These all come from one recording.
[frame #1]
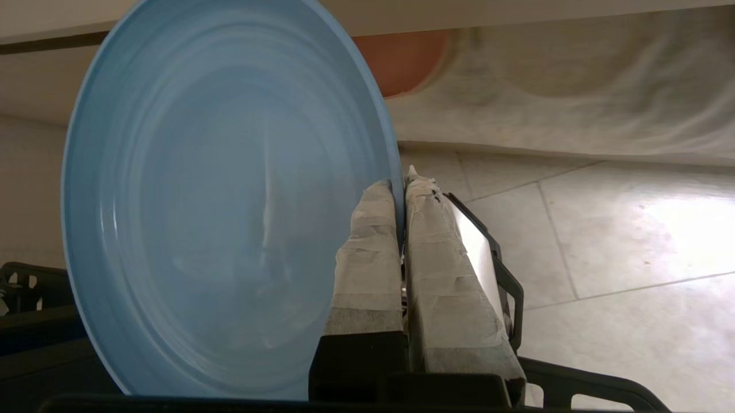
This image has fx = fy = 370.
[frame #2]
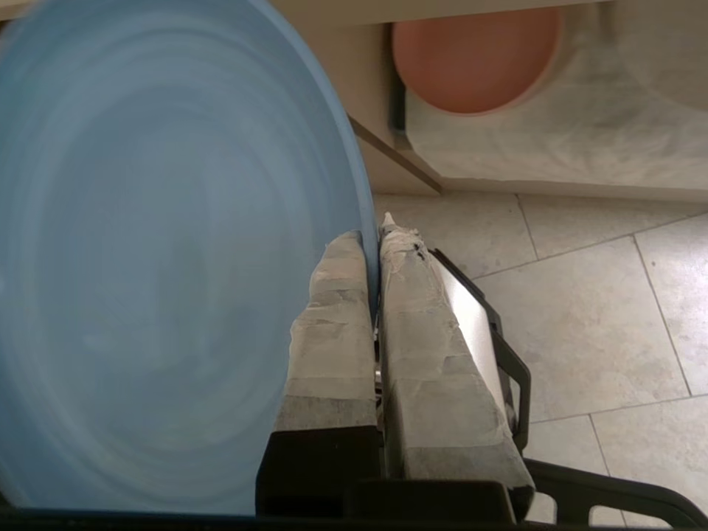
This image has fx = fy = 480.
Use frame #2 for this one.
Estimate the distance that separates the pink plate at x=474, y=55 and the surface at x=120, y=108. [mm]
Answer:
537 mm.
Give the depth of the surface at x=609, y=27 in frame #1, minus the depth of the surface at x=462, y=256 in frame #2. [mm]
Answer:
-568 mm.
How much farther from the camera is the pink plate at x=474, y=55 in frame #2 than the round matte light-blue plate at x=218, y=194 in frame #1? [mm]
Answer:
419 mm.
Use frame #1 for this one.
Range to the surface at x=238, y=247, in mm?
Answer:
192 mm.
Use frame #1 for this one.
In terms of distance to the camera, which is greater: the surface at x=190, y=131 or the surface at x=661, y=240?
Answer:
The surface at x=661, y=240.
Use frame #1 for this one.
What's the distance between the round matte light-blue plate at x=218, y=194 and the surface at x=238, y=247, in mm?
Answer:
29 mm.
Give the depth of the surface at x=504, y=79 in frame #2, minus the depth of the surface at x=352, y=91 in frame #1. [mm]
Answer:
449 mm.
